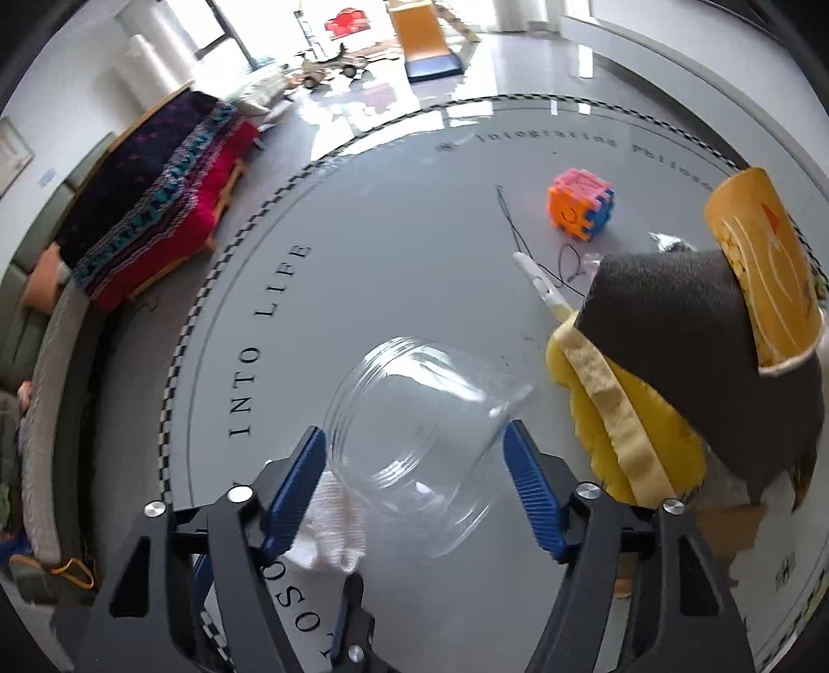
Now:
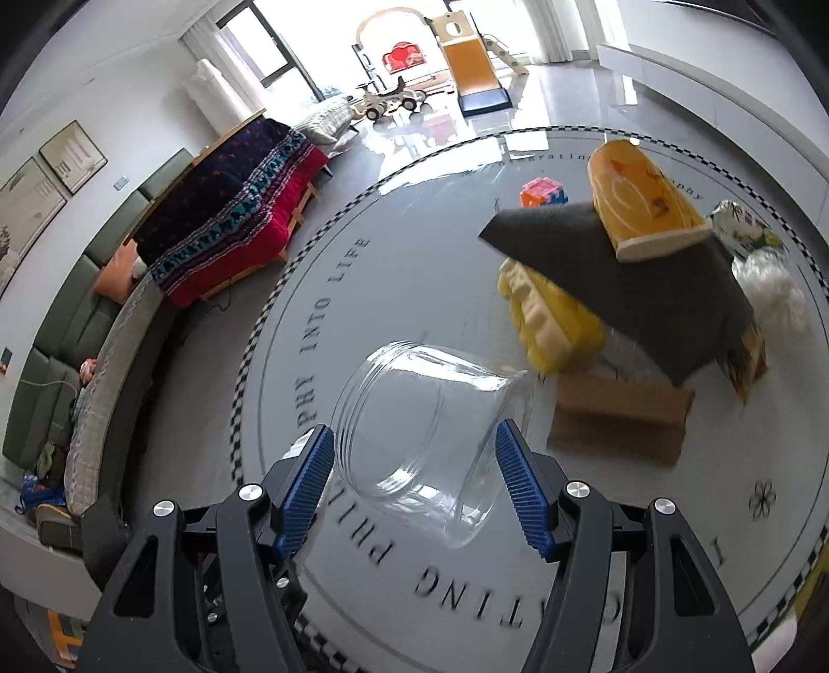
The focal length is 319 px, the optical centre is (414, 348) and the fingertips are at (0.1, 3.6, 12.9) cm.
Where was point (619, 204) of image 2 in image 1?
[777, 286]
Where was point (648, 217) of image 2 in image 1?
[803, 317]
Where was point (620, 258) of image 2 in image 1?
[764, 376]
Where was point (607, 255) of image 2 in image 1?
[748, 368]
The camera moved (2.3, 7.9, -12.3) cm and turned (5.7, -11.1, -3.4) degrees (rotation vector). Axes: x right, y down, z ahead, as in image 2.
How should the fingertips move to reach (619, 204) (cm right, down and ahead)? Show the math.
Match in image 1: (777, 286)
Lens distortion: too large to triangulate
Estimated depth ≈ 15.3 cm
Right of the camera ≈ 12.8 cm
Down from the camera ≈ -9.0 cm
From the fingertips = (right, down, depth) - fingertips = (12.8, -9.0, 15.3) - (0.1, 3.6, 12.9) = (12.7, -12.6, 2.4) cm
Would the fingertips close on that exact spot? no
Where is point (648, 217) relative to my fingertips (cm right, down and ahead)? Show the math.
Match in image 1: (803, 317)
Lens distortion: too large to triangulate
Estimated depth ≈ 14.1 cm
Right of the camera ≈ 14.1 cm
Down from the camera ≈ -7.9 cm
From the fingertips = (right, down, depth) - fingertips = (14.1, -7.9, 14.1) - (0.1, 3.6, 12.9) = (14.0, -11.5, 1.2) cm
Would the fingertips close on that exact spot? no
